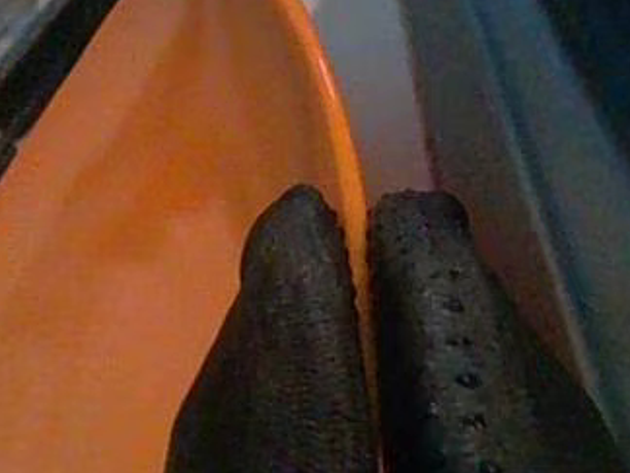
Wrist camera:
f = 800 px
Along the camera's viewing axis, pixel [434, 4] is 8.4 inches out.
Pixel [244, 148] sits 7.0 inches from the camera.
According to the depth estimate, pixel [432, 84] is 7.6 inches from the camera.
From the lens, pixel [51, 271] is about 9.4 inches away.
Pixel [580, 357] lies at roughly 4.9 inches from the camera.
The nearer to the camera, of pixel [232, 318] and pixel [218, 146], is pixel [232, 318].
